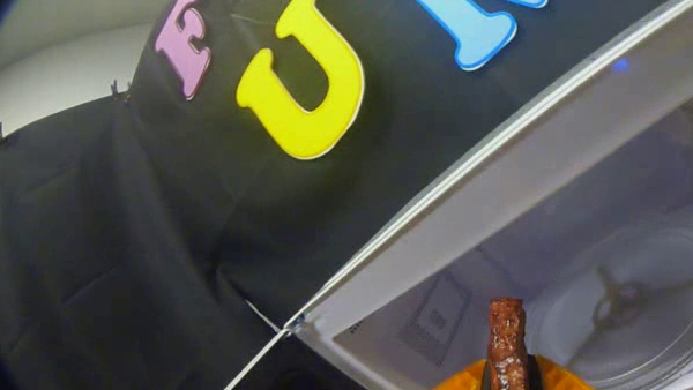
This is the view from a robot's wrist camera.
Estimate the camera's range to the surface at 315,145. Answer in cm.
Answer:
Depth: 72.0 cm.
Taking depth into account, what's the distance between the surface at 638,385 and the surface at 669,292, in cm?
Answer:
That's roughly 9.1 cm.
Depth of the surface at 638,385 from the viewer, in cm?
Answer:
The camera is 15.5 cm from the surface at 638,385.
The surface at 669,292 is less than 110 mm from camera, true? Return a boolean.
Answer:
False
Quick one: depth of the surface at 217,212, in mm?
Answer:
It's 951 mm away.
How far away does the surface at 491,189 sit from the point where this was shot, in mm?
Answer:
Roughly 140 mm from the viewpoint.
